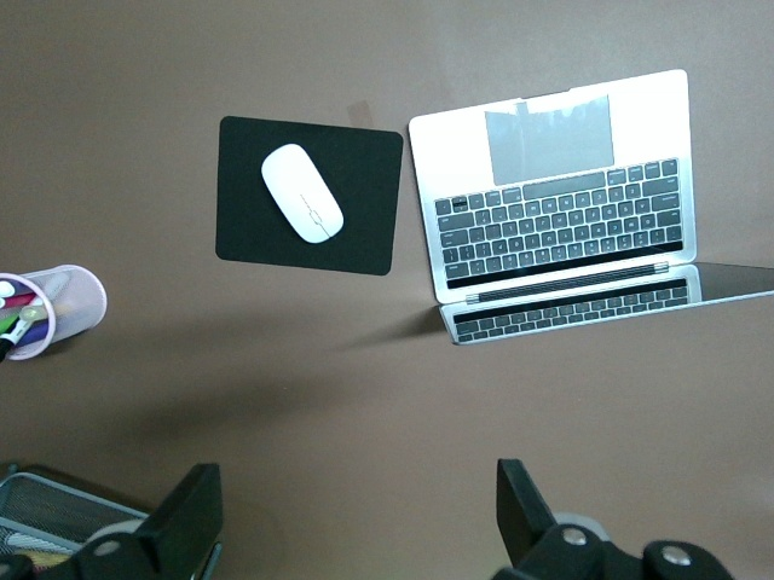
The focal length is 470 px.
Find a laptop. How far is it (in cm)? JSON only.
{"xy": [558, 196], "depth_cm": 52.5}
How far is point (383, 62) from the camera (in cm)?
50.8
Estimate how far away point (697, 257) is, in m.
0.541
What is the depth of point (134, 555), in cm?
10.1
